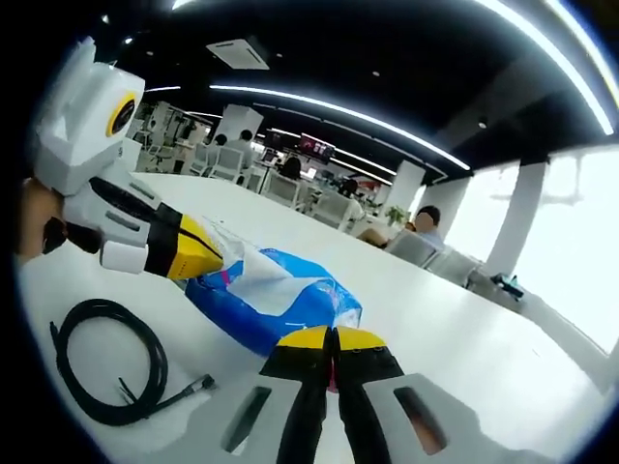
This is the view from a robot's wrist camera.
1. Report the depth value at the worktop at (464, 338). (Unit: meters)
0.384
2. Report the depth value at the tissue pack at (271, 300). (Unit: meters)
0.135
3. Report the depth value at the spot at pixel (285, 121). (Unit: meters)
5.126
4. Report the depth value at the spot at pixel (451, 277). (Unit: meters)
2.153
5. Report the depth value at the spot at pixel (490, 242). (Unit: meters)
2.434
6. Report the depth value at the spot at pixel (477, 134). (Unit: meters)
2.702
